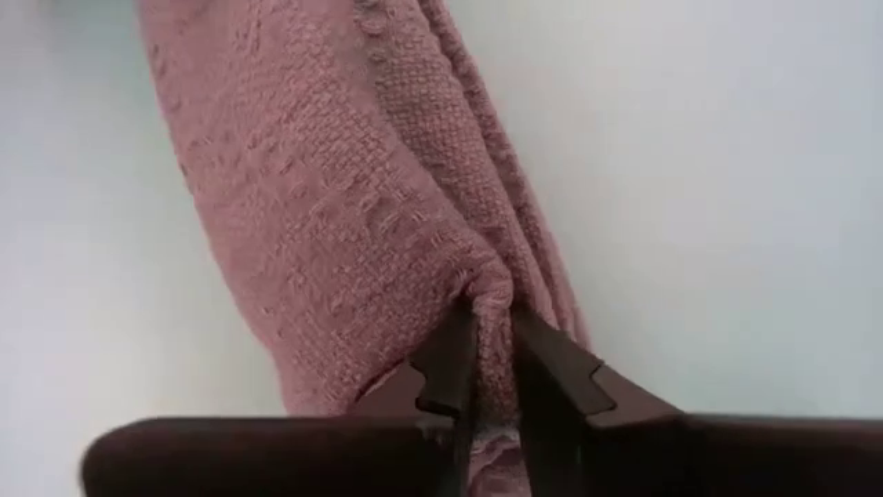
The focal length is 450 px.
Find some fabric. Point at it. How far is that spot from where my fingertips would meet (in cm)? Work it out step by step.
Where the fingertips would meet: pixel (485, 325), depth ≈ 10.9 cm
Fabric: pixel (363, 199), depth ≈ 10.3 cm
Ahead = object depth − fingertip depth = 10.3 − 10.9 = -0.6 cm
Right of the fingertips ≈ -2.9 cm
Down from the fingertips ≈ -3.0 cm
Distance = √(ahead² + right² + down²) = √((-0.6)² + (-2.9)² + (-3.0)²) = 4.2 cm
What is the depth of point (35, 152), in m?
0.14
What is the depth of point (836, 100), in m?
0.12
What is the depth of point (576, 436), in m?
0.06
